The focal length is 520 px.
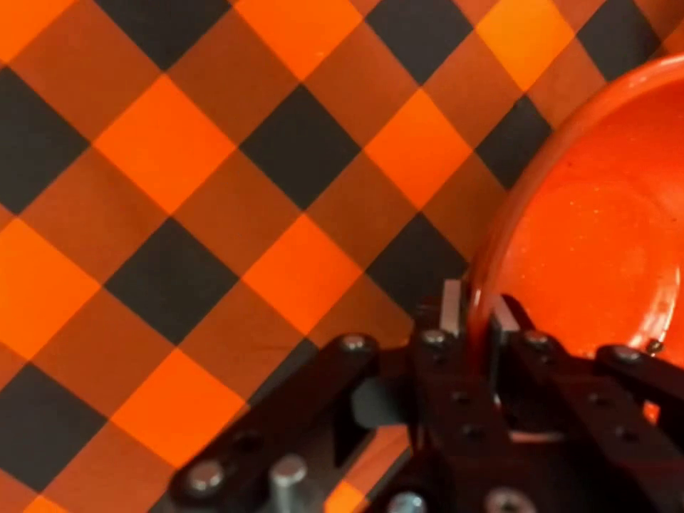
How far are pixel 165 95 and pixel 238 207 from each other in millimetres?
52

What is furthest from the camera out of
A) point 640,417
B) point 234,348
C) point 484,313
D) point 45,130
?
point 234,348

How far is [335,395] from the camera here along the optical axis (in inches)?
4.12

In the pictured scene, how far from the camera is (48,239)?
0.687ft

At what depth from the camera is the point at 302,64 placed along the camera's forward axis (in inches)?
8.84

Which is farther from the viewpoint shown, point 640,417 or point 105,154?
point 105,154

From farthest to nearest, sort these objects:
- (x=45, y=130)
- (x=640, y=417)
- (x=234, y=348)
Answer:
(x=234, y=348) → (x=45, y=130) → (x=640, y=417)

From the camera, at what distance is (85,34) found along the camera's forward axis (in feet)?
0.670

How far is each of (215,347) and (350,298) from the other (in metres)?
0.063

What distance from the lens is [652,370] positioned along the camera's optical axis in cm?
11.0

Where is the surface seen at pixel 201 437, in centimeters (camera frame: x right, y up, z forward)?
(-6.2, -8.0, 23.4)

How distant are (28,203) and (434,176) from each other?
0.555 feet

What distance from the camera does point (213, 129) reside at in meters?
0.219

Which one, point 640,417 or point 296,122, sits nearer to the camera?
point 640,417

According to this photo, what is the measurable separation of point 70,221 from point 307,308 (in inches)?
4.02

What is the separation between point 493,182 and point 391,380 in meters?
0.161

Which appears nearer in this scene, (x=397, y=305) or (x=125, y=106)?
(x=125, y=106)

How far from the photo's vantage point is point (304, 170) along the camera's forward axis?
0.230m

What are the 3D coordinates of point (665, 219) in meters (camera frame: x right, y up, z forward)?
(0.130, 0.015, 0.205)

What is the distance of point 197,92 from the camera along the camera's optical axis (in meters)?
0.216

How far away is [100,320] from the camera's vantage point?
0.217 metres

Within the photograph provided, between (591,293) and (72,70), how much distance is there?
222 millimetres

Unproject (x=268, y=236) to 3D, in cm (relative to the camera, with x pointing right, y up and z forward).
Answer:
(-3.2, 0.9, 23.0)
